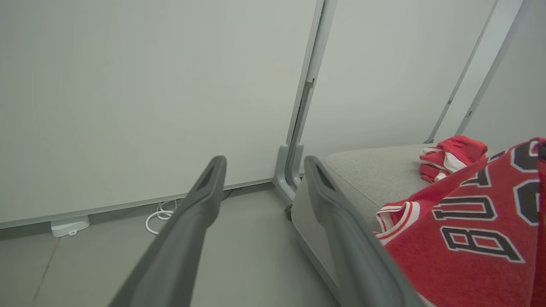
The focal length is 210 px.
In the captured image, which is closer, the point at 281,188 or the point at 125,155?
the point at 125,155

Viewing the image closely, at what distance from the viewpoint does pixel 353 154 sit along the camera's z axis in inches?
22.59

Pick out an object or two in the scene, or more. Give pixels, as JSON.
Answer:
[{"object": "jersey", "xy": [474, 230]}]

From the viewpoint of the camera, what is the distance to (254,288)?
0.548 metres

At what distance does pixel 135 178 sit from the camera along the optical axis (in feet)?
2.010

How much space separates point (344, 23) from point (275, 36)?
0.862 feet

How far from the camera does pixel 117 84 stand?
0.488 meters

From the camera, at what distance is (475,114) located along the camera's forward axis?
3.772ft

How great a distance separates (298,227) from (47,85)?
697mm

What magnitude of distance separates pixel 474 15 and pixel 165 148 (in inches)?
59.32

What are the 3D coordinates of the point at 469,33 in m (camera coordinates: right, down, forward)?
(1.009, -0.591, 1.008)

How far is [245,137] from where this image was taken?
729 mm

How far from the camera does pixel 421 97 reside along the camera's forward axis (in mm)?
1087

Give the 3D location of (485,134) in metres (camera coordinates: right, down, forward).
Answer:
(1.191, -0.074, 1.114)

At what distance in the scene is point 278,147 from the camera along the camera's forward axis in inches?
32.40

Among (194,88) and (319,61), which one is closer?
(194,88)

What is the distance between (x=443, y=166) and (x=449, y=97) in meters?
1.113
